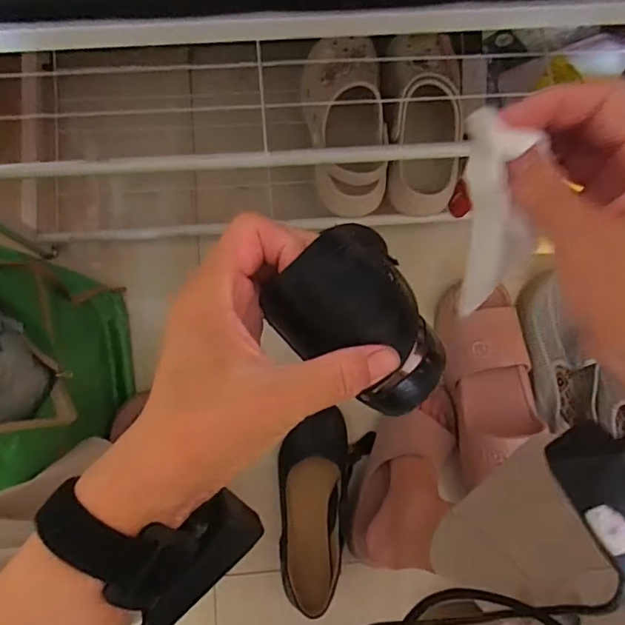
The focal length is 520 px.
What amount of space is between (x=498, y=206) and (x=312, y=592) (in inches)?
23.56

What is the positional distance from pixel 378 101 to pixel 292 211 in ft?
0.619

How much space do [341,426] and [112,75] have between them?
0.622 meters

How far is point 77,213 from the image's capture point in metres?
0.758

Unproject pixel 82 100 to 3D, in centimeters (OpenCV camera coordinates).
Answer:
(-34.6, -31.9, 77.9)

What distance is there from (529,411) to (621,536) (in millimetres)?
479

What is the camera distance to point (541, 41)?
0.716 metres

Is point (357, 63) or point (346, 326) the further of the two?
point (357, 63)

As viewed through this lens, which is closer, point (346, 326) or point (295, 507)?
point (346, 326)

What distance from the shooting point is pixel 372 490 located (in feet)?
2.217

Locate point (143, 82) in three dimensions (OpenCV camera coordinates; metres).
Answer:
(-0.257, -0.349, 0.785)

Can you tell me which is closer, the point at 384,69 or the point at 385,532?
the point at 385,532

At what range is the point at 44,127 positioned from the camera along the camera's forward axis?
740 millimetres

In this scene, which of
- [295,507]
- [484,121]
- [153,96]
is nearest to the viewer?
[484,121]

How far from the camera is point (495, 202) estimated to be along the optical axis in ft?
0.792

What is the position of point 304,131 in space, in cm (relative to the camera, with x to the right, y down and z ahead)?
(-1.1, -26.2, 74.8)

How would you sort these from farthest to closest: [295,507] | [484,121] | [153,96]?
1. [153,96]
2. [295,507]
3. [484,121]

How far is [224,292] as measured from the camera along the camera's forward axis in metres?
0.226

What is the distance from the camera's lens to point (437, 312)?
0.772m

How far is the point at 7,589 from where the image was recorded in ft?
0.666

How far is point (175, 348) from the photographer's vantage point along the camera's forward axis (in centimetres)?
23.1

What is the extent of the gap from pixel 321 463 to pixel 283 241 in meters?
0.515

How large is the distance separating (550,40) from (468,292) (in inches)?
25.28
